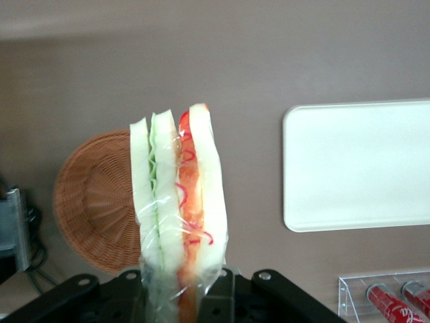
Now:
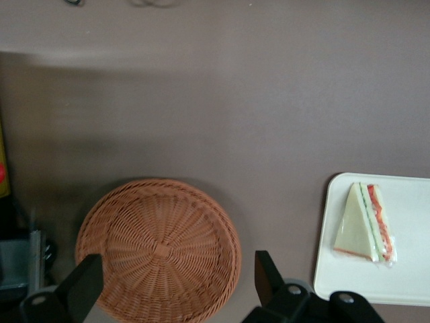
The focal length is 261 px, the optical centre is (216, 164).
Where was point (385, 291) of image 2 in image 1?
[353, 216]
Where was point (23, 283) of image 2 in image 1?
[11, 245]
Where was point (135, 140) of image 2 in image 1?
[96, 100]
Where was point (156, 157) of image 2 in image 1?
[119, 114]
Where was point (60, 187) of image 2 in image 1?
[34, 154]
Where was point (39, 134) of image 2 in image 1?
[7, 107]
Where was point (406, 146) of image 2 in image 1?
[353, 73]
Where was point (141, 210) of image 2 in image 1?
[111, 165]
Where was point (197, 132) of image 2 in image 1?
[152, 85]
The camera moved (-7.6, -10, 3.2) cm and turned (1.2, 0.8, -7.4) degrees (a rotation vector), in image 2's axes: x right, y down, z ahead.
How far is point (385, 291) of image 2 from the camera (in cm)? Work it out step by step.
Same point in image 1: (353, 216)
Lens distortion: small
Without the rotation = (353, 216) rotated by (-1.2, -0.8, 7.4) degrees = (341, 238)
Shift in y = 238 − 291 = -53 px
Pixels from centre = 238 − 164 = 74 px
Depth = (focal length × move down − pixels from centre × move ahead) / shift = (261 × (-10) − 74 × 3.2) / (-53) = (-2610 − 236.8) / (-53) = -2846.8 / (-53) = 53.7 cm
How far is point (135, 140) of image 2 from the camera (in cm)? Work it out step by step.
Same point in image 1: (96, 100)
Lens distortion: small
Without the rotation = (96, 100) rotated by (-1.2, -0.8, 7.4) degrees = (101, 90)
Shift in y = 90 − 140 = -50 px
Pixels from centre = 90 − 164 = -74 px
Depth = (focal length × move down − pixels from centre × move ahead) / shift = (261 × (-10) − (-74) × 3.2) / (-50) = (-2610 − (-236.8)) / (-50) = -2373.2 / (-50) = 47.5 cm
